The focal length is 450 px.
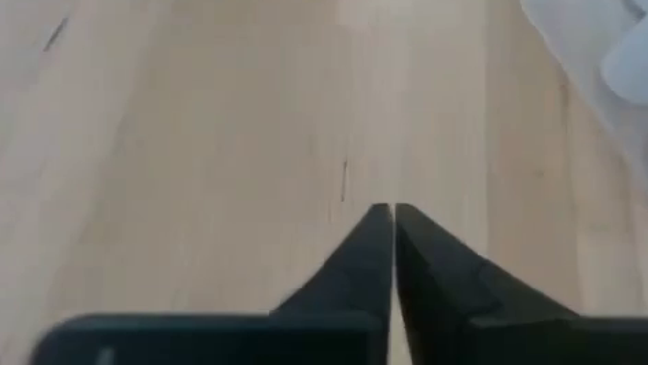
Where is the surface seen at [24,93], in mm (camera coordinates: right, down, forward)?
(-149, -44, 228)

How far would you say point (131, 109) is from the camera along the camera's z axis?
23.1 centimetres

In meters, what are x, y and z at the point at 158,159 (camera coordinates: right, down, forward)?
(-0.080, -0.011, 0.222)

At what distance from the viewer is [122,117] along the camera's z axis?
9.00 inches

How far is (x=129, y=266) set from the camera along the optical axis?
0.203 m

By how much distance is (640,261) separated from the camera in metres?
0.224

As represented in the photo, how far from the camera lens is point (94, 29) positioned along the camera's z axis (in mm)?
246

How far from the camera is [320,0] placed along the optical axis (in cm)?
26.9

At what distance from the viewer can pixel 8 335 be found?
189mm

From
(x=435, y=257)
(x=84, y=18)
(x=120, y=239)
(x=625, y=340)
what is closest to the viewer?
(x=625, y=340)

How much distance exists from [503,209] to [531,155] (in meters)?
0.038

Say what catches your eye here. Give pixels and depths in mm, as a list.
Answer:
- basket [595, 93]: 256 mm

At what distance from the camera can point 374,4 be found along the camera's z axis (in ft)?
0.891

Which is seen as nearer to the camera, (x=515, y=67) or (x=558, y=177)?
(x=558, y=177)

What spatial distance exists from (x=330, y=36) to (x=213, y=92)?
0.247ft

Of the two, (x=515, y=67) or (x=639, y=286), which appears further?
(x=515, y=67)

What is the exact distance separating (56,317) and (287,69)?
6.25 inches

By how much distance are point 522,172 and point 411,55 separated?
91 mm
